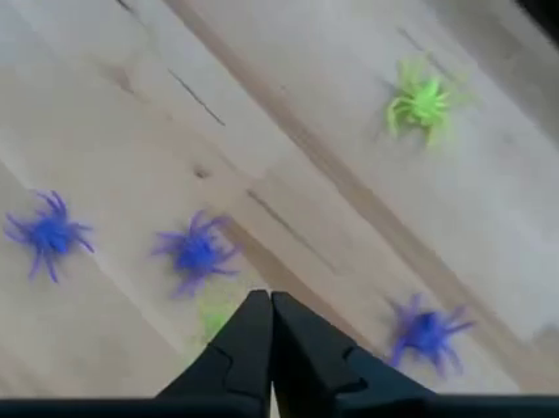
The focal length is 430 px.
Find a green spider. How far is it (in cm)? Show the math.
Pixel: (419, 106)
Edge pixels: (399, 95), (448, 110)
Apparent size = √((448 − 399)² + (110 − 95)²) = 51 px
True size ≈ 1.9 cm
Distance = focal length × true size ÷ apparent size = 430 × 1.9 ÷ 51 = 16.0 cm
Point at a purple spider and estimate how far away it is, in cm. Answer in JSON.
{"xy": [49, 233], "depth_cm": 16.4}
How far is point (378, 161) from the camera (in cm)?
16.1
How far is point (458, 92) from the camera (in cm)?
15.9
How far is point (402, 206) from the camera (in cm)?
16.1
